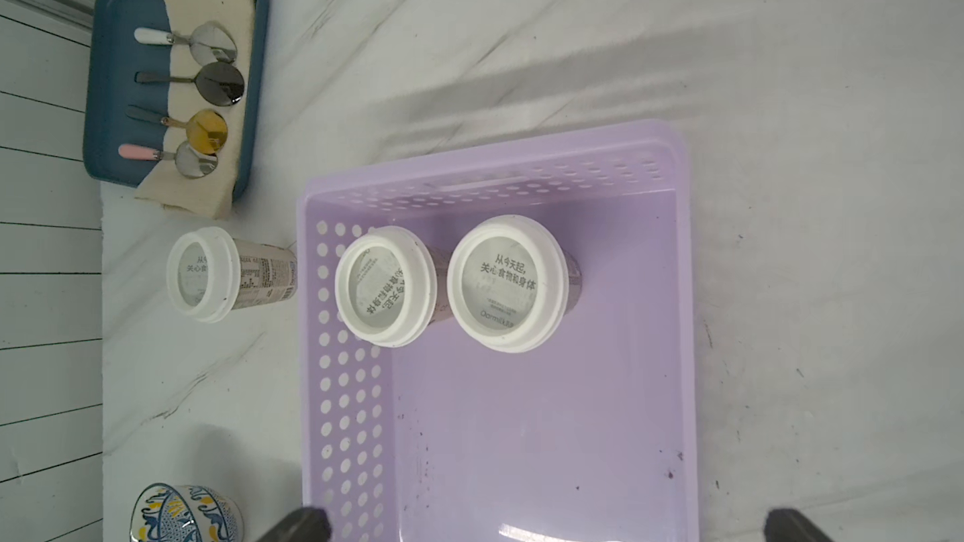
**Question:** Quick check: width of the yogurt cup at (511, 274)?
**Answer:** Looks like 7.0 cm.

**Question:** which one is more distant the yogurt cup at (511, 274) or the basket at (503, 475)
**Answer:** My answer is the basket.

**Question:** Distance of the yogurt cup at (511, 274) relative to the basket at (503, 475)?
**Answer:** Somewhere around 16.4 cm.

